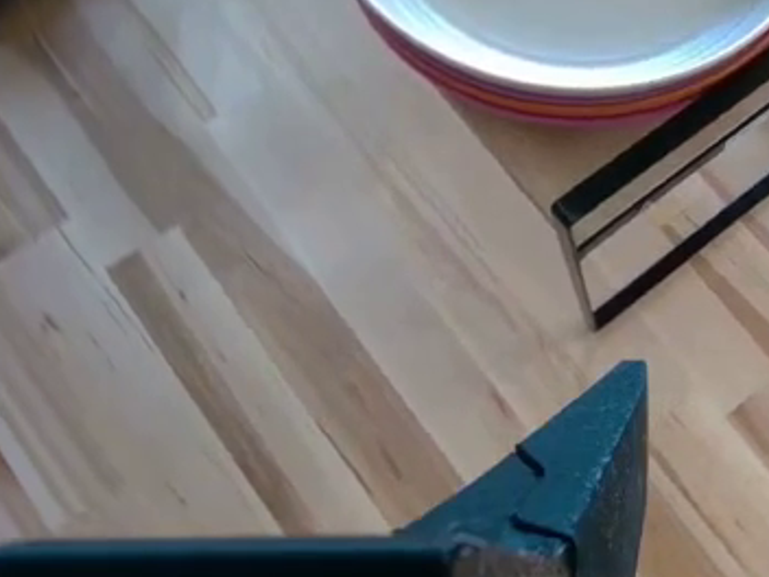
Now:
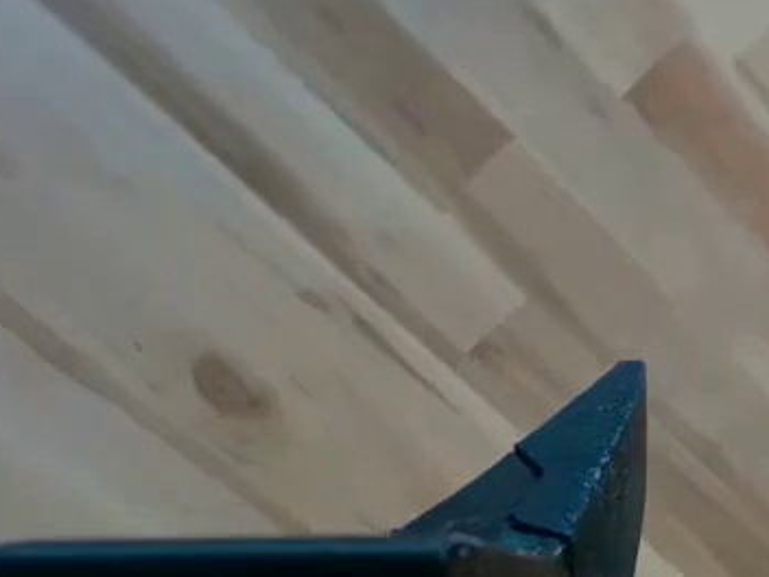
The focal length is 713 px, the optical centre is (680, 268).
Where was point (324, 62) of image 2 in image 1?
[344, 423]
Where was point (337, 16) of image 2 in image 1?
[360, 392]
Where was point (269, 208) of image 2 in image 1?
[279, 528]
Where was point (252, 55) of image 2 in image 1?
[297, 416]
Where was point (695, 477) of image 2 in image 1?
out of view
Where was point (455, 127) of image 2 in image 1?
[425, 476]
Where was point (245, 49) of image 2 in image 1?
[294, 411]
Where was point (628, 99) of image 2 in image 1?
hidden
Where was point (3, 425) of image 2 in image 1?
out of view
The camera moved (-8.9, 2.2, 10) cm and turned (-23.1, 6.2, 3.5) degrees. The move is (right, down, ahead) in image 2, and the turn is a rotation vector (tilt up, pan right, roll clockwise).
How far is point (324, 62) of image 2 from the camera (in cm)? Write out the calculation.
Same point in image 1: (344, 423)
Lens distortion: small
Corrected for the turn = (344, 423) rotated by (23.1, -6.2, -3.5) degrees = (250, 156)
Disparity in y = 156 − 62 = 94 px
Pixels from centre = 156 − 268 = -112 px
Depth = (focal length × move down − pixels from centre × move ahead) / disparity = (713 × 2.2 − (-112) × 10) / 94 = (1568.6 − (-1120)) / 94 = 2688.6 / 94 = 28.6 cm
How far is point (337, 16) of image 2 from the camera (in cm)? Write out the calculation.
Same point in image 1: (360, 392)
Lens distortion: small
Corrected for the turn = (360, 392) rotated by (23.1, -6.2, -3.5) degrees = (259, 122)
Disparity in y = 122 − 16 = 106 px
Pixels from centre = 122 − 268 = -146 px
Depth = (focal length × move down − pixels from centre × move ahead) / disparity = (713 × 2.2 − (-146) × 10) / 106 = (1568.6 − (-1460)) / 106 = 3028.6 / 106 = 28.6 cm
